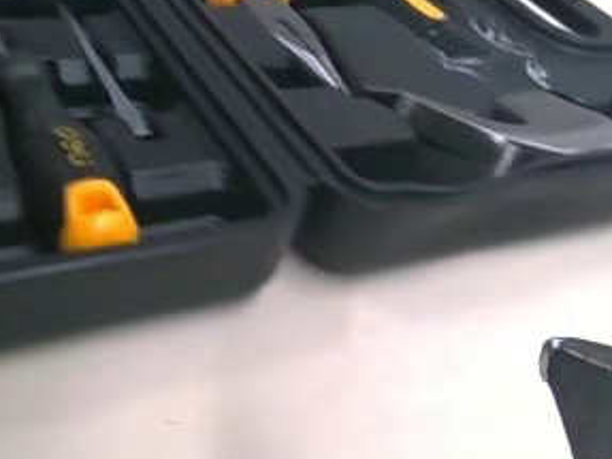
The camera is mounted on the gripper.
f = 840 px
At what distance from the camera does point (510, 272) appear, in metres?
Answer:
I'd estimate 0.265 m.
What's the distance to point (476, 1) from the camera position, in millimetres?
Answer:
About 360 mm from the camera.
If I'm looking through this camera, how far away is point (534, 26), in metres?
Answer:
It's about 0.356 m away.
